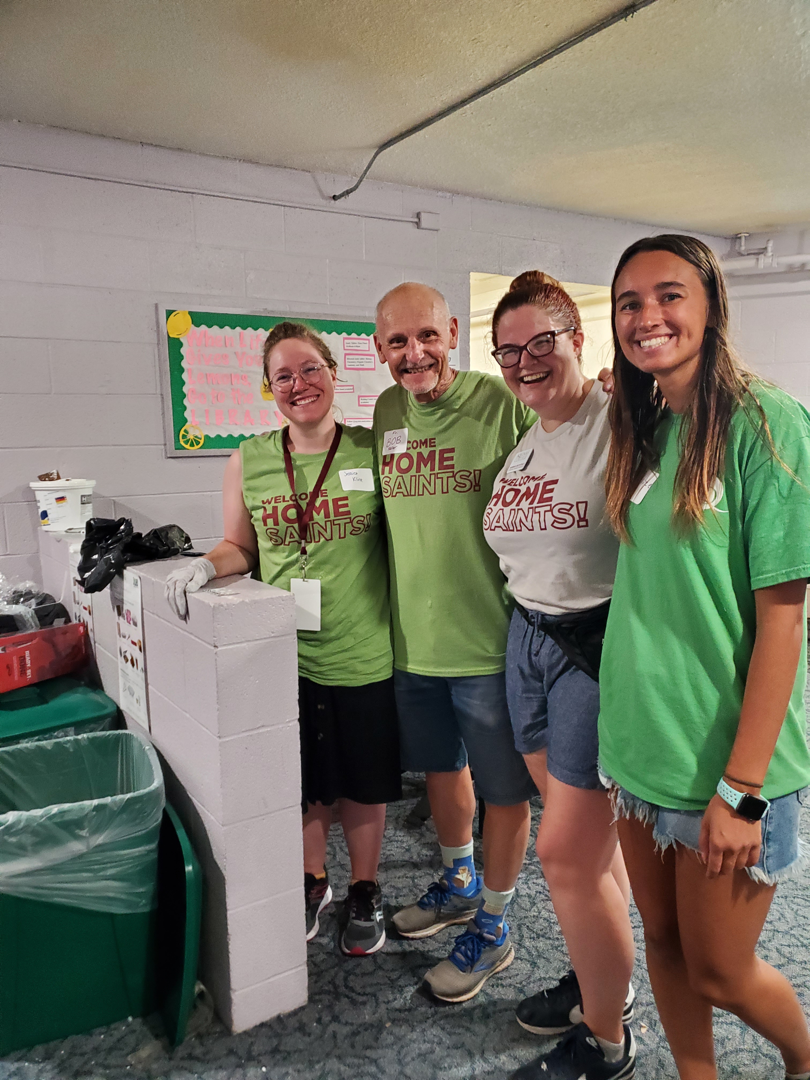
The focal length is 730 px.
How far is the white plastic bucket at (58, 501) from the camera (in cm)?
291.8
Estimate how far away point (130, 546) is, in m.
2.062
